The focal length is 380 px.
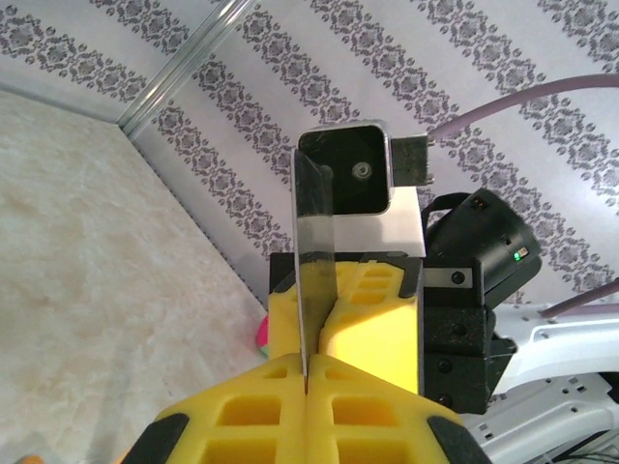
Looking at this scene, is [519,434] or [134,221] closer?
[519,434]

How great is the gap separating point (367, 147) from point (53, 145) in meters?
0.546

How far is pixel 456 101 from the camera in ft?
2.227

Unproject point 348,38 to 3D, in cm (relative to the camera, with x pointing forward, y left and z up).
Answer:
(72.1, -8.7, 37.6)

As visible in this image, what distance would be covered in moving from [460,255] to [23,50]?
2.209ft

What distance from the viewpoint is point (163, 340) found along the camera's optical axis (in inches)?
17.65

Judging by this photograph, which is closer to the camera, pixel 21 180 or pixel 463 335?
pixel 463 335

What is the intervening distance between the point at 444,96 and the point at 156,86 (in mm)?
580

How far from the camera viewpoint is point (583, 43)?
2.040ft

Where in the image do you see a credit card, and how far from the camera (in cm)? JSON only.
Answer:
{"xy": [311, 280], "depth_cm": 9.8}

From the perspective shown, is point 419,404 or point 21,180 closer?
point 419,404

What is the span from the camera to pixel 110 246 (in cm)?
49.0

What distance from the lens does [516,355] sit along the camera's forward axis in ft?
0.930

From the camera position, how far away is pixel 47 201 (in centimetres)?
45.5

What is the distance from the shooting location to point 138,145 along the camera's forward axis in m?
0.845

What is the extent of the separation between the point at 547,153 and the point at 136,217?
2.259ft

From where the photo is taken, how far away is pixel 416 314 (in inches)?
4.65

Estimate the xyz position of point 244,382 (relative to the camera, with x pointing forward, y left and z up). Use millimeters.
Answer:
(75, 12, -29)
